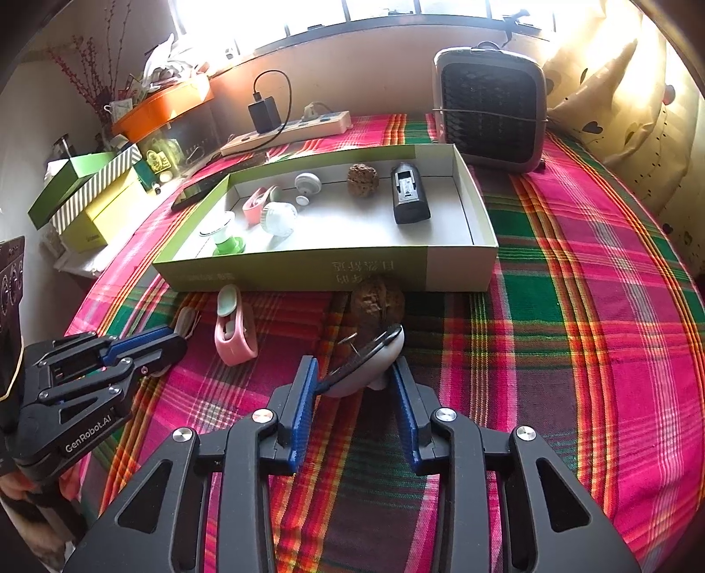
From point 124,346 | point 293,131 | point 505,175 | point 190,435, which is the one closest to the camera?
point 190,435

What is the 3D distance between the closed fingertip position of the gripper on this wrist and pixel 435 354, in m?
0.042

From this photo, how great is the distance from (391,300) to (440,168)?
6.63 inches

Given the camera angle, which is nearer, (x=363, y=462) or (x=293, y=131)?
(x=363, y=462)

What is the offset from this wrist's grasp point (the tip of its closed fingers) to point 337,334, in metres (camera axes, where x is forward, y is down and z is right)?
(0.019, -0.015, -0.008)

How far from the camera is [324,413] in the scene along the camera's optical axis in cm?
12.1

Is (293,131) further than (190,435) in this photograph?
Yes

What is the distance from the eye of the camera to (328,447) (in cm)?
11.0

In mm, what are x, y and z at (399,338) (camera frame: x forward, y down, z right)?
(106, 17, 20)

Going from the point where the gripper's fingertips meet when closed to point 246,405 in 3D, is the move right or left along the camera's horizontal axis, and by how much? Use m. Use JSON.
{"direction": "left", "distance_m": 0.057}

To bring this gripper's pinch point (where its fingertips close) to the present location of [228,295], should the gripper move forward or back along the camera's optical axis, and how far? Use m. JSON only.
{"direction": "forward", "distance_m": 0.024}

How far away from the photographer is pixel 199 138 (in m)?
0.510

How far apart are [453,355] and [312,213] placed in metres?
0.167

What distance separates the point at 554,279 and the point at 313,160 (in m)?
0.231

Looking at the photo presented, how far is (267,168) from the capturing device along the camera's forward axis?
0.253m

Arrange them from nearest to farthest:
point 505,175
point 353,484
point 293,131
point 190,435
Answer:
point 190,435 < point 353,484 < point 505,175 < point 293,131

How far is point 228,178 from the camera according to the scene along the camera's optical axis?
0.849ft

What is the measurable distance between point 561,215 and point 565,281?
0.087m

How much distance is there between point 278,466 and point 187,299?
179mm

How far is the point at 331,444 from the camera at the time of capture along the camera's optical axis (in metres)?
0.110

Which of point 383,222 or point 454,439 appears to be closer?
point 454,439

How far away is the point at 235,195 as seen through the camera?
10.83 inches

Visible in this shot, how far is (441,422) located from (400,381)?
26 mm

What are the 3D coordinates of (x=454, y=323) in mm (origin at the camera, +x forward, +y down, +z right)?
(138, 15, 56)

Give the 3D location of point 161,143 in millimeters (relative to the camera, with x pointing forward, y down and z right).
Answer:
(436, -350, -434)

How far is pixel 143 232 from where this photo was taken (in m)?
0.326

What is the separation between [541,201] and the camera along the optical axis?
193 millimetres
